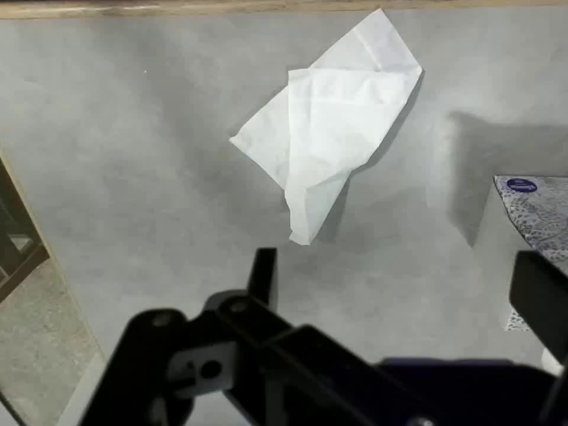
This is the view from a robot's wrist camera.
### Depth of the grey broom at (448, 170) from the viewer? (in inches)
not in the image

